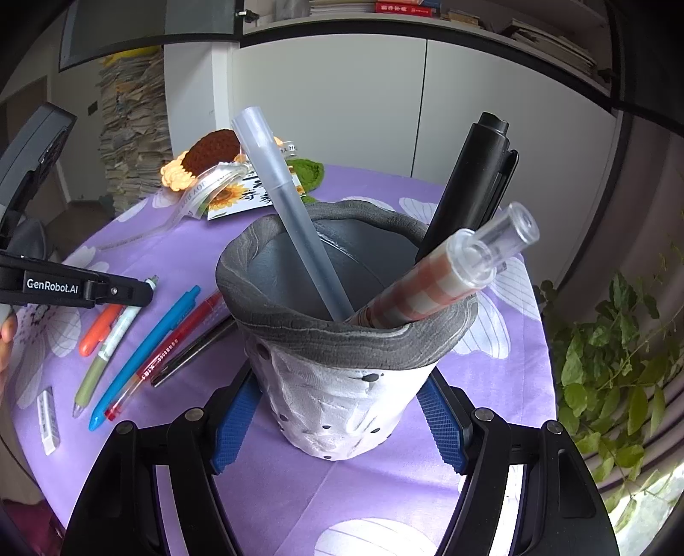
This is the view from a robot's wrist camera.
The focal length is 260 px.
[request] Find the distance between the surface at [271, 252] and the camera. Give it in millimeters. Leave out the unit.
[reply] 87
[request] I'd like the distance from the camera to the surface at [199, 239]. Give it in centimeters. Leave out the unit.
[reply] 25
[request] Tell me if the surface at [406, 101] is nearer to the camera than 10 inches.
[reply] No
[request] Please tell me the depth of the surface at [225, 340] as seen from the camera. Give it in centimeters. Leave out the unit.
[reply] 16
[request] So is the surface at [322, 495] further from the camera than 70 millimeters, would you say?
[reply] Yes
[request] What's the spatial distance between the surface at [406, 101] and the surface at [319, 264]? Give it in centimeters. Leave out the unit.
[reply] 59
